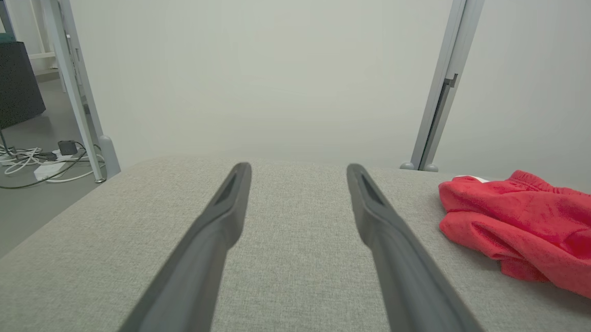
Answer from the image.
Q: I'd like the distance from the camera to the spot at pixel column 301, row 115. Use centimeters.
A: 71.0cm
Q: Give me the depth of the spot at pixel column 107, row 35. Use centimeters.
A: 66.4cm
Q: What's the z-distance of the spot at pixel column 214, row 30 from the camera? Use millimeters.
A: 629mm
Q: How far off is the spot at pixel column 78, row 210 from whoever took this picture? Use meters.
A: 0.333m
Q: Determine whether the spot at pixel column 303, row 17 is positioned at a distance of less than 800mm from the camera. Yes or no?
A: yes
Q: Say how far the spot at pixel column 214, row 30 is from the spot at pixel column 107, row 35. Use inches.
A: 11.9in
